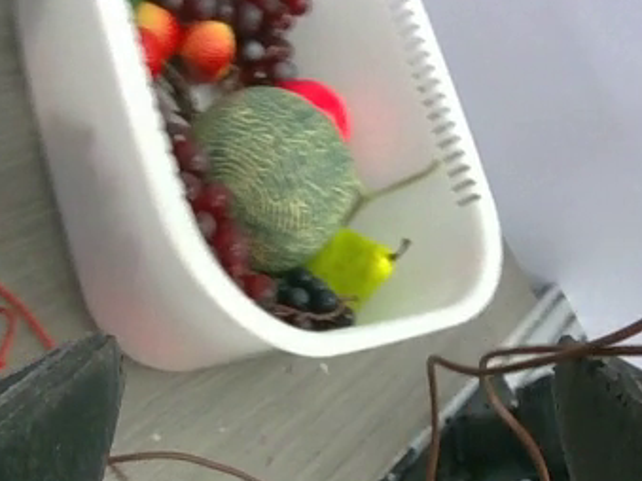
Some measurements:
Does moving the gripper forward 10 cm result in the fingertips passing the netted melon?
no
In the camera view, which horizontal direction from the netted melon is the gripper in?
right
